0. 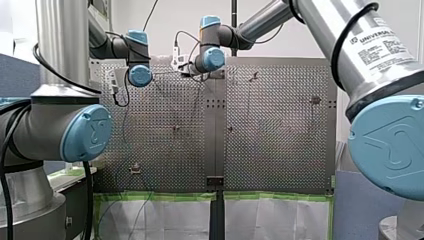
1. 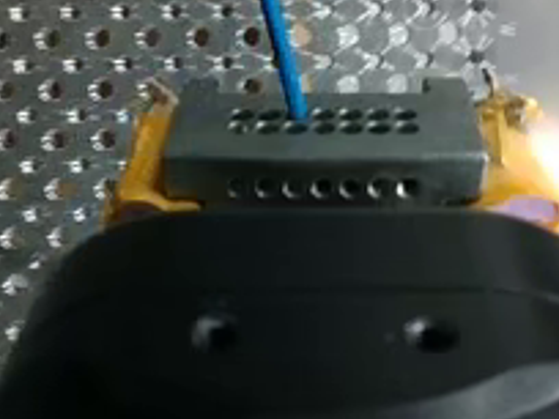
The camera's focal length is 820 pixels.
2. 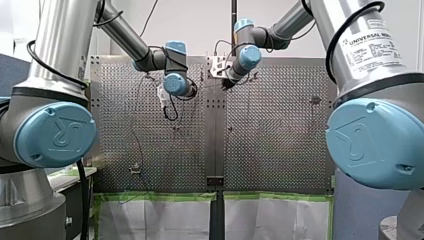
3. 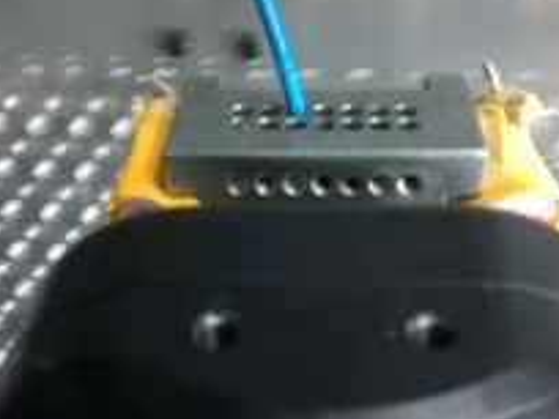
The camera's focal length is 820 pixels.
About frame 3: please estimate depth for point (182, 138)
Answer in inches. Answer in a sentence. It's roughly 5.7 inches from the lens.
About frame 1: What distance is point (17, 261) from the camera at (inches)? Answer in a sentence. It's roughly 13.7 inches from the lens.
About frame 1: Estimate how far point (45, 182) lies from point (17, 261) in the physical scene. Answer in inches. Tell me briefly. About 1.4 inches, straight-line.
